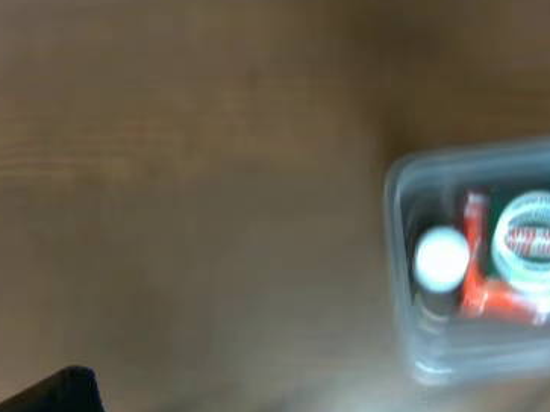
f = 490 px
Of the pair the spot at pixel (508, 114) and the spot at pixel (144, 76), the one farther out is the spot at pixel (144, 76).
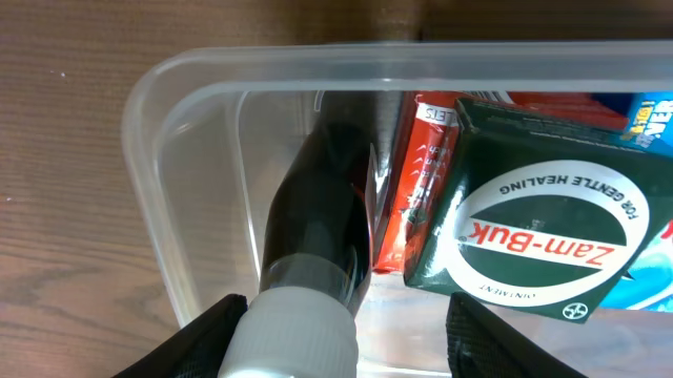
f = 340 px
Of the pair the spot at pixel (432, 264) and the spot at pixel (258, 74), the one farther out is the spot at pixel (258, 74).
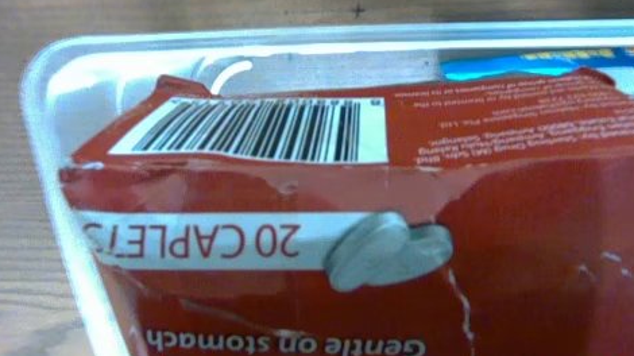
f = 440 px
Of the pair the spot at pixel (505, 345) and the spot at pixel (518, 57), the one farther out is the spot at pixel (518, 57).
